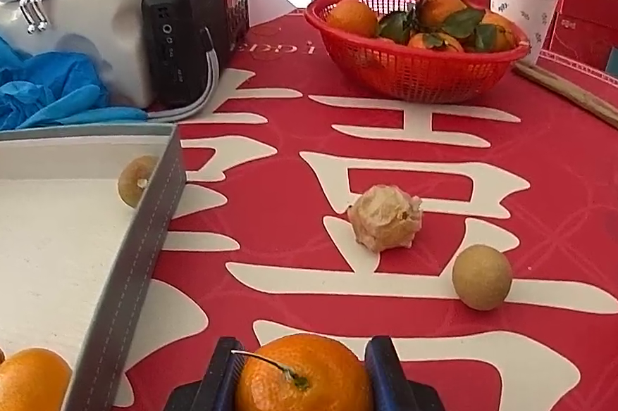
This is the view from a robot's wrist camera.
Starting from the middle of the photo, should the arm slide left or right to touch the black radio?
Left
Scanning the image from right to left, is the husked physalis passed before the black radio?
Yes
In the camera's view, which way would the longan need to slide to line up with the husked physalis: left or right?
Left
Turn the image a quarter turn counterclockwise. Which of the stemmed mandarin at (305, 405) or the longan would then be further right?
The stemmed mandarin
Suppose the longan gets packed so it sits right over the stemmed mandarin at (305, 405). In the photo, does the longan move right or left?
Left
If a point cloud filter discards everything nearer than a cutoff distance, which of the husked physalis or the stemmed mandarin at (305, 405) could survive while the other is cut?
The husked physalis
